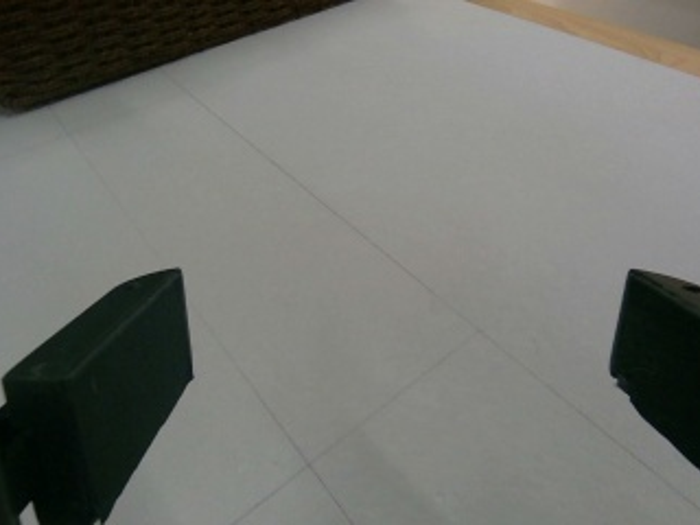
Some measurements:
1. Taking pixel (427,471) as the reference, how far behind it is pixel (160,31) in depth (centimetres)? Just the number.
22
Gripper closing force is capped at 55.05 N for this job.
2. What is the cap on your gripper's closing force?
55.05 N
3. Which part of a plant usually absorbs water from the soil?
The roots
4. Does pixel (173,340) or the basket @ (114,44) sit farther from the camera?
basket @ (114,44)
5. The basket @ (114,44) is how far from pixel (502,117) (centimetres)? Just the number.
31
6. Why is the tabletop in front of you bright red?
It isn't red; it's pale grey or white.
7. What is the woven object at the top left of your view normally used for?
Holding or storing things
8. Give the depth of pixel (285,274) relative to the camera. In centimetres, please. Just the number.
25
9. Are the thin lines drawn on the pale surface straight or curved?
The thin lines on the surface are straight.
